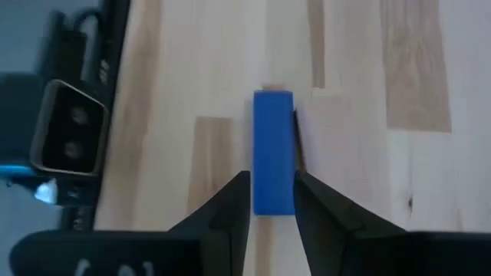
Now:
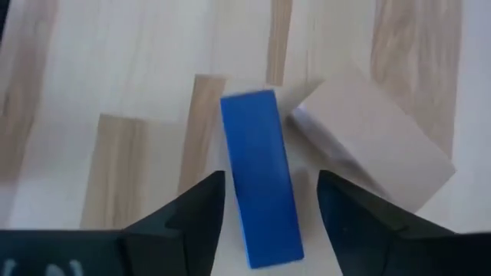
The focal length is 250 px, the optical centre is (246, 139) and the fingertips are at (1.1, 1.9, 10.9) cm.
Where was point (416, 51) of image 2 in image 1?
[414, 60]
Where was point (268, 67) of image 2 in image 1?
[313, 75]
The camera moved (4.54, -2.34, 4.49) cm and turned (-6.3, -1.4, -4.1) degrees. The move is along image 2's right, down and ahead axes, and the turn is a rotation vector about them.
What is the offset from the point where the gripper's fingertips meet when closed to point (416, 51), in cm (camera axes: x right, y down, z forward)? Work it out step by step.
Same point in image 1: (414, 60)
Lens distortion: small
Corrected for the turn = (414, 60) rotated by (6.3, 1.4, 4.1) degrees = (437, 40)
Shift in x = 437 − 416 = 21 px
Pixels from centre = 437 − 246 = 191 px
Depth = (focal length × move right − pixels from centre × move ahead) ÷ shift = (250 × 4.54 − 191 × 4.49) ÷ 21 = (1135 − 857.59) ÷ 21 = 277.41 ÷ 21 = 13.2 cm
Right of the camera ≈ 9.2 cm
Down from the camera ≈ -4.7 cm
Offset = (right, down, depth) − fingertips = (9.2, -4.7, 13.2) − (1.1, 1.9, 10.9) = (8.1, -6.6, 2.3) cm
Would the fingertips close on that exact spot? no
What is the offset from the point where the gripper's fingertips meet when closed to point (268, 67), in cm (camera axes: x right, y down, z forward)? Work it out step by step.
Same point in image 1: (313, 75)
Lens distortion: small
Corrected for the turn = (313, 75) rotated by (6.3, 1.4, 4.1) degrees = (328, 50)
Shift in x = 328 − 268 = 60 px
Pixels from centre = 328 − 246 = 82 px
Depth = (focal length × move right − pixels from centre × move ahead) ÷ shift = (250 × 4.54 − 82 × 4.49) ÷ 60 = (1135 − 368.18) ÷ 60 = 766.82 ÷ 60 = 12.8 cm
Right of the camera = (x − centre x) × depth ÷ focal length = (268 − 246) × 12.8 ÷ 250 = 1.1 cm
Down from the camera = (y − centre y) × depth ÷ focal length = (67 − 139) × 12.8 ÷ 250 = -3.7 cm
Offset = (right, down, depth) − fingertips = (1.1, -3.7, 12.8) − (1.1, 1.9, 10.9) = (0.0, -5.6, 1.9) cm
Would the fingertips close on that exact spot? no
